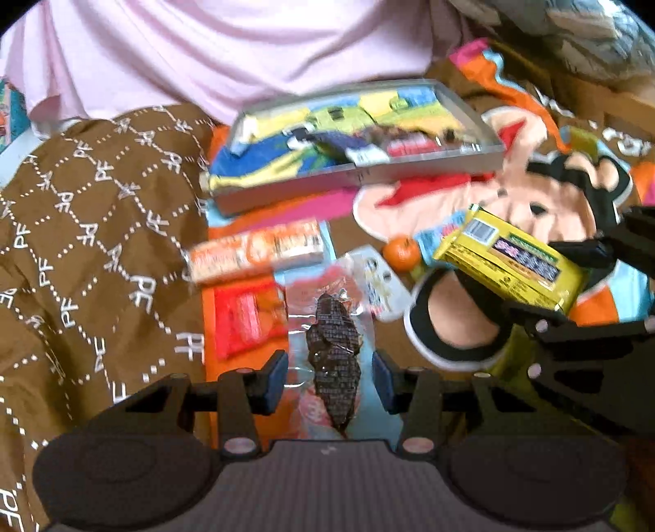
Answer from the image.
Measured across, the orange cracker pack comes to 4cm.
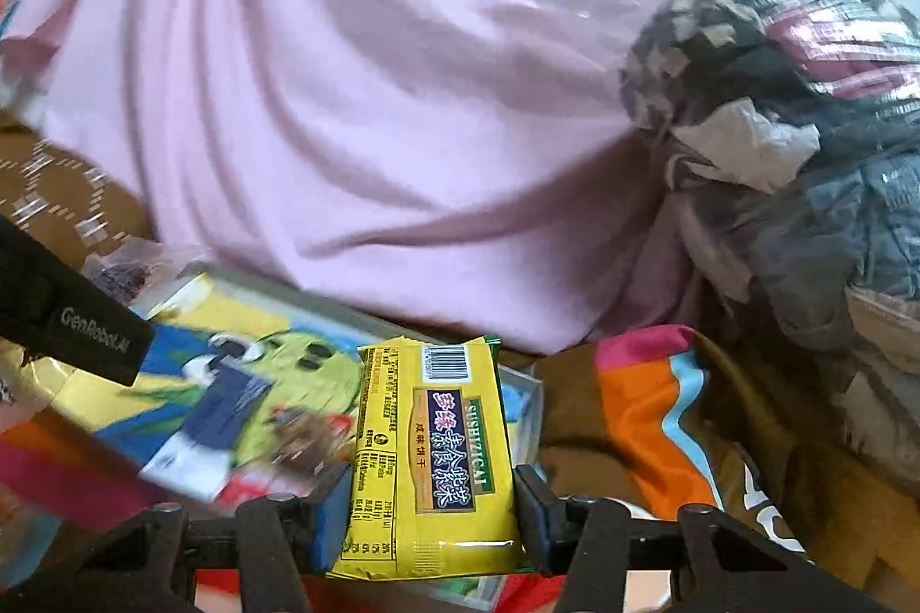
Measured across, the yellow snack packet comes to 4cm.
